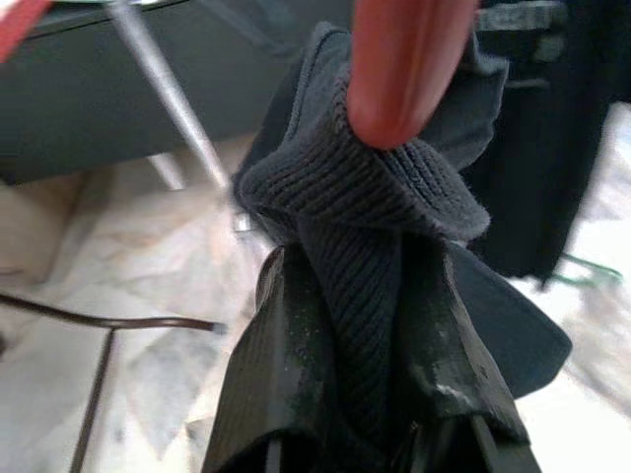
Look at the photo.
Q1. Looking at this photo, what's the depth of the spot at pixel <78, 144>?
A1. 86.9 centimetres

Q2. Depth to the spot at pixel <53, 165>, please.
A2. 90.3 centimetres

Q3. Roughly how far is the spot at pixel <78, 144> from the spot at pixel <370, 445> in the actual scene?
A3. 100.1 centimetres

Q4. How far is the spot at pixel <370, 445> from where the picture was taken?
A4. 6.0 centimetres

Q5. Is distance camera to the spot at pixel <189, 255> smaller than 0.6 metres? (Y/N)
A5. N

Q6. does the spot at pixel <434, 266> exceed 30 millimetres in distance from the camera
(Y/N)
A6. Y

